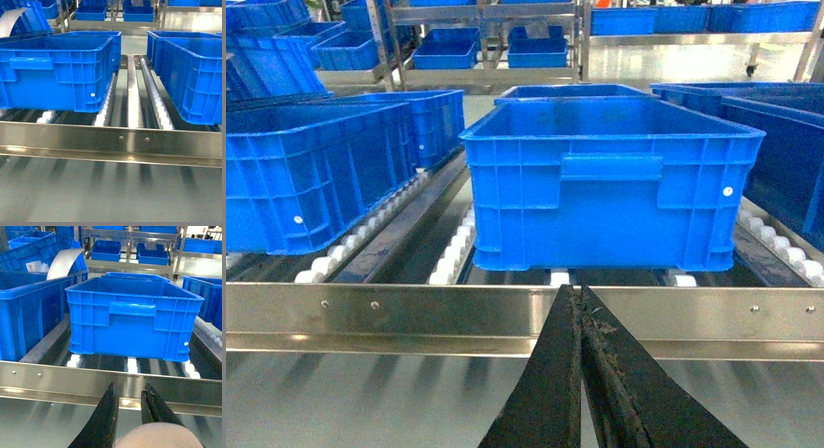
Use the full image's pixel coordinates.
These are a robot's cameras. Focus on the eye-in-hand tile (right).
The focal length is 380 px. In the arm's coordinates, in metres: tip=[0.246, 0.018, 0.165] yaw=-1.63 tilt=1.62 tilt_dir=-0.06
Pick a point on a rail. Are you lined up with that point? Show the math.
Rail: at (367, 311)
Going straight down, the gripper lands at: (565, 315)
Offset right in the picture ~ -0.190 m
Offset up in the picture ~ 0.245 m
Picture right, in the arm's axes = (cos(yaw), sin(yaw)) = (cos(-1.63), sin(-1.63)) = (-0.059, -0.998)
Picture up, in the arm's axes = (-sin(yaw), cos(yaw)) = (0.998, -0.059)
Move = offset right * picture right + offset up * picture up = -0.190 * (-0.059, -0.998) + 0.245 * (0.998, -0.059) = (0.256, 0.175) m
Target = tip + move = (0.246, 0.018) + (0.256, 0.175) = (0.502, 0.193) m
Length of the move = sqrt(0.256**2 + 0.175**2) = 0.310 m
Lined up (within 0.02 m)? 0.310 >= 0.02, so no
